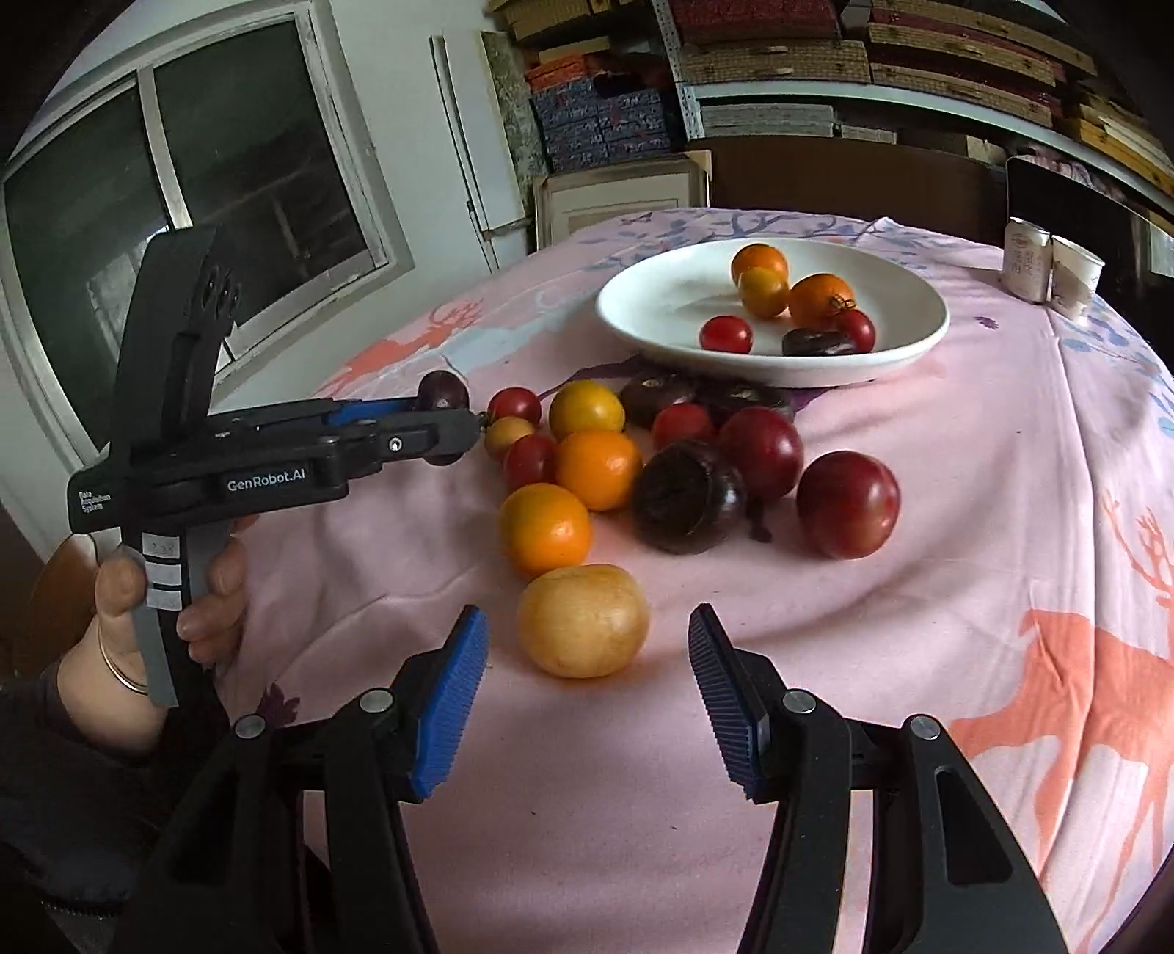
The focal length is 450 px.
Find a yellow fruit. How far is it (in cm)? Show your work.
Pixel: (580, 617)
Edges: (517, 621), (649, 621)
Size in the image = 649 - 517 = 132 px
Physical size ~ 4.0 cm
Depth = focal length * physical size / size in the image = 450 * 4.0 / 132 = 13.6 cm
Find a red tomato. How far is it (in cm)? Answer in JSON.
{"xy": [723, 332], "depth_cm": 24.0}
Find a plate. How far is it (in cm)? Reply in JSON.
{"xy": [658, 303], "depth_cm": 34.0}
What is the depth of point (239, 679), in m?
0.15
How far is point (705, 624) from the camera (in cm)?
10.6
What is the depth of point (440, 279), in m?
1.30
